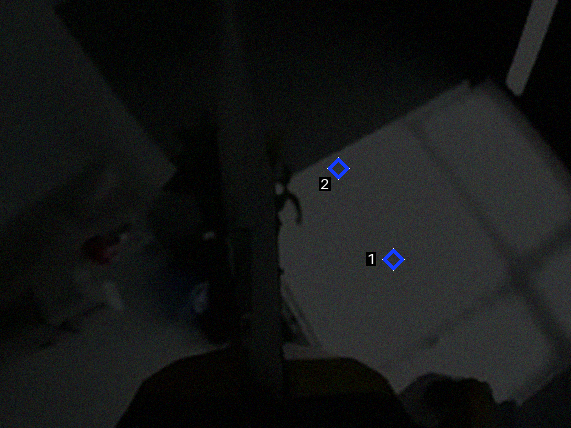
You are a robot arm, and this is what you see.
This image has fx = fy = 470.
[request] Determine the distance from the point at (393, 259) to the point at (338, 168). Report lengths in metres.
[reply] Approximately 0.59 meters.
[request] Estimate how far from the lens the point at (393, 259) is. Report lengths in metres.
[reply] Close to 2.39 meters.
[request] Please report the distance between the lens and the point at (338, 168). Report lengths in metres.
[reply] Estimated at 2.59 meters.
